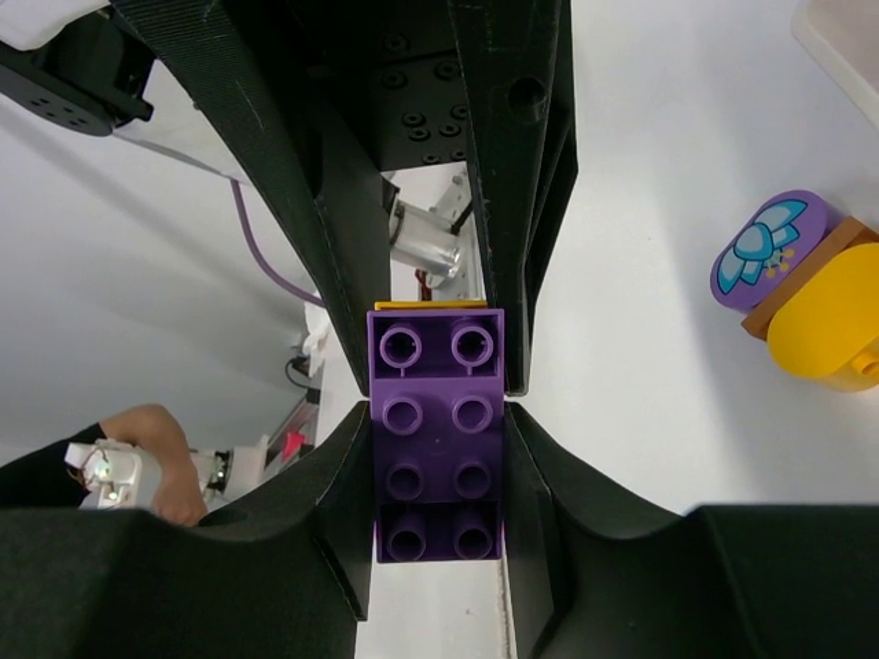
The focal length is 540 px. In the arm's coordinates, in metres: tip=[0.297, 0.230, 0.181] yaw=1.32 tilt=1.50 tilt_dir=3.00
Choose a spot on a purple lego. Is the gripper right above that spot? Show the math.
Purple lego: pixel (434, 360)
Going straight down, the gripper lands at: (819, 509)
Offset right in the image ~ 0.022 m (measured parallel to the ground, though from here the point appears left of the landing spot)
Offset up in the image ~ 0.002 m
Image right, in the arm's axes = (cos(yaw), sin(yaw)) = (cos(1.32), sin(1.32)) = (0.248, 0.969)
Image up, in the arm's axes = (-sin(yaw), cos(yaw)) = (-0.969, 0.248)
Move = offset right * image right + offset up * image up = 0.022 * (0.248, 0.969) + 0.002 * (-0.969, 0.248) = (0.004, 0.022) m
Goal = tip + move = (0.297, 0.230) + (0.004, 0.022) = (0.301, 0.252) m
Length of the move = sqrt(0.004**2 + 0.022**2) = 0.022 m
Lined up (within 0.02 m)? 0.022 >= 0.02, so no
